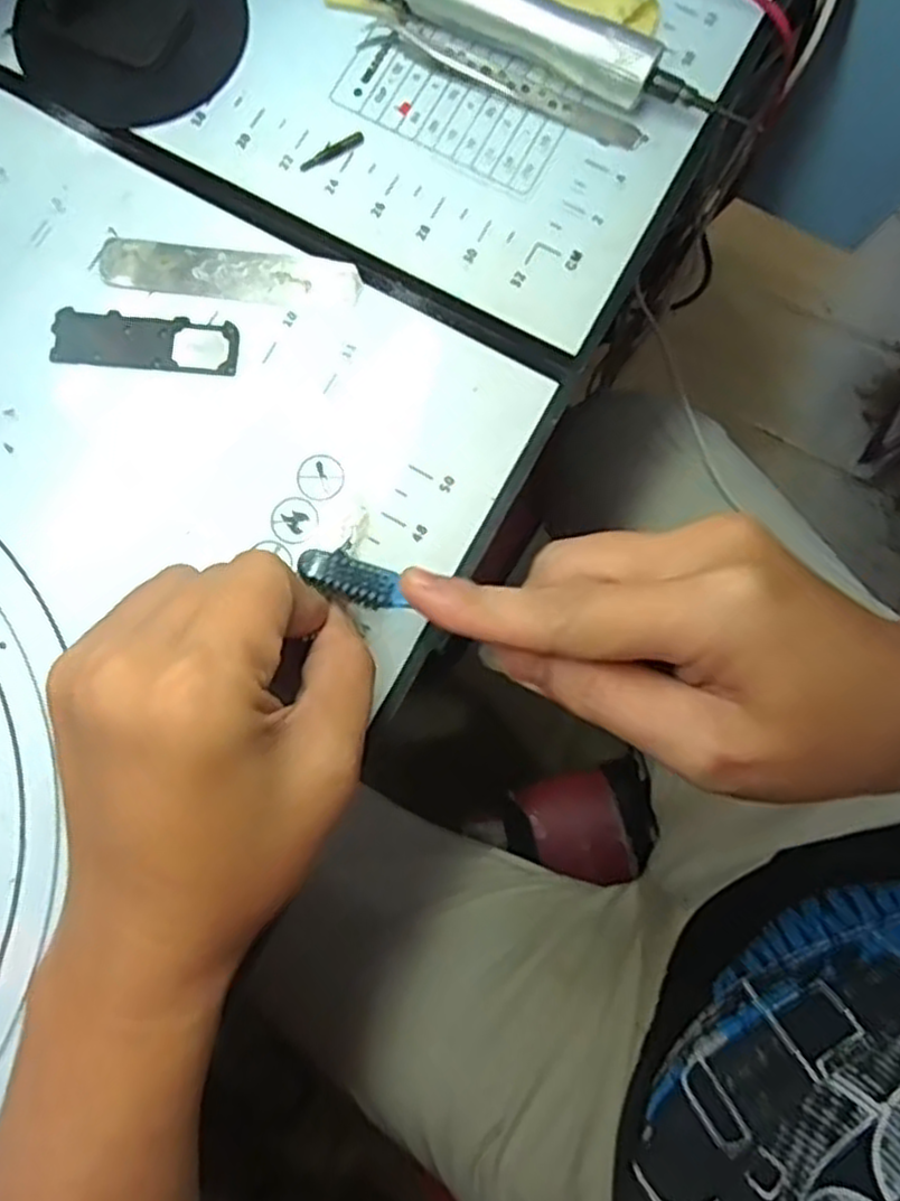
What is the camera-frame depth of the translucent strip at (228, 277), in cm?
30.2
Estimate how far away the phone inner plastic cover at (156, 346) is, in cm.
29.7
